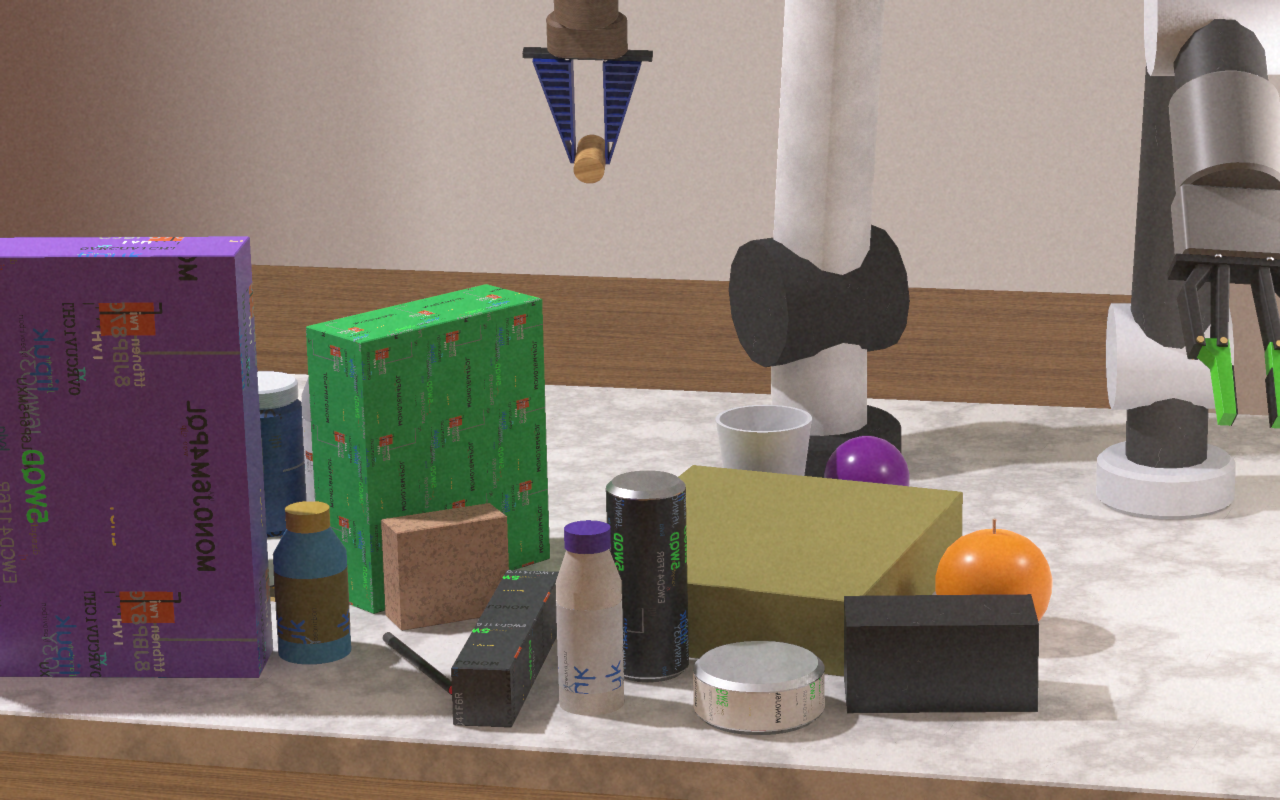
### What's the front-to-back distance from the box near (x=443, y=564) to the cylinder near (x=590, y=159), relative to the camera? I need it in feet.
2 feet

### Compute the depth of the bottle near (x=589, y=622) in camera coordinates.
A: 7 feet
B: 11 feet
A

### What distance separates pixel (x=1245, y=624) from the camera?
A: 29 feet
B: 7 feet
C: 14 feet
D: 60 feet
B

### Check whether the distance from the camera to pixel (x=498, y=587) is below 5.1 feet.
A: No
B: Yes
A

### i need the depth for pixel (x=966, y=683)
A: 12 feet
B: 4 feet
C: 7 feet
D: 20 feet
C

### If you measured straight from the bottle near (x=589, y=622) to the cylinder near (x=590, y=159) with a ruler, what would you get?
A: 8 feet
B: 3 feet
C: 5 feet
B

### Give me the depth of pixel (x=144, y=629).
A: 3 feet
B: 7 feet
B

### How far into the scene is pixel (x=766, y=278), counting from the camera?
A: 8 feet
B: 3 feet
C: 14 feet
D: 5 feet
A

